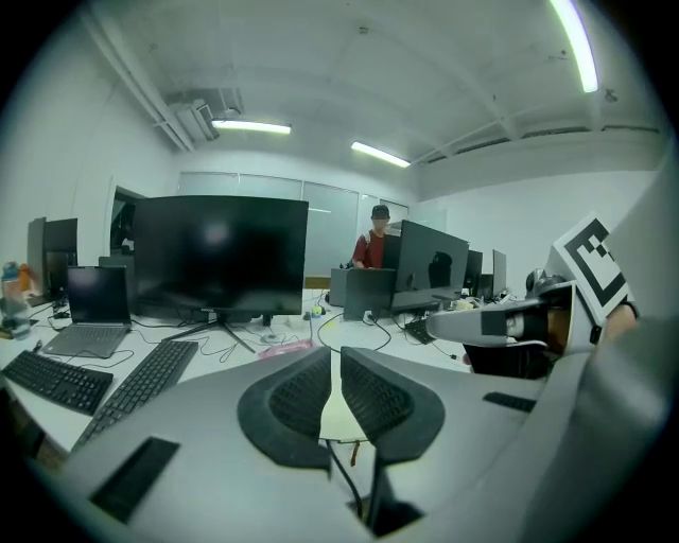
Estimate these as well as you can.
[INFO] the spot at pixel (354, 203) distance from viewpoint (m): 3.6
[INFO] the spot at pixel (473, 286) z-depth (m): 1.3
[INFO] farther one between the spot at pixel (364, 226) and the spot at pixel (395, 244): spot at pixel (364, 226)
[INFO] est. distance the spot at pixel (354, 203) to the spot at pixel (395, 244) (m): 2.9
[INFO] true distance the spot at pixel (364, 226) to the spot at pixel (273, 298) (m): 3.5
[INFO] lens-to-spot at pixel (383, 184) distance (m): 3.8
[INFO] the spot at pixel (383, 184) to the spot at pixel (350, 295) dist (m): 4.0
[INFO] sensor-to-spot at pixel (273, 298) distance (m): 0.5
